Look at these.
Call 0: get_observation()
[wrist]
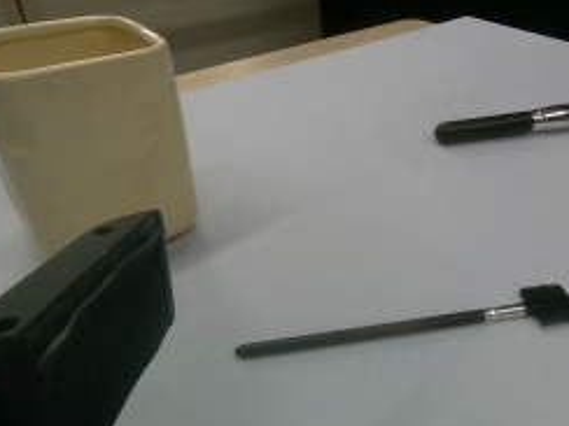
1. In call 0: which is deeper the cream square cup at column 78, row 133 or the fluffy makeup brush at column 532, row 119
fluffy makeup brush
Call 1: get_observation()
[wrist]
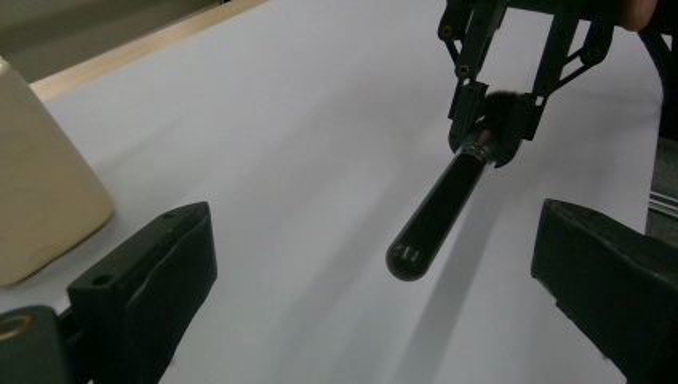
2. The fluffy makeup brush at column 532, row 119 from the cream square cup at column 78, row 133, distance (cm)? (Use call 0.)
31.5
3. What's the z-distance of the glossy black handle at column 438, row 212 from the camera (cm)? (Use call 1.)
14.2
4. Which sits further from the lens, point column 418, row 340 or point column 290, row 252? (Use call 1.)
point column 290, row 252
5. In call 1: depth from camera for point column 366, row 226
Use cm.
23.0
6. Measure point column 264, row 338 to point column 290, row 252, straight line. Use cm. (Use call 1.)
5.4
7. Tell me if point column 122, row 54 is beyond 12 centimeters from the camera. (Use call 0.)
Yep.
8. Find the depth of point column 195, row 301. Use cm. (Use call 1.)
8.3
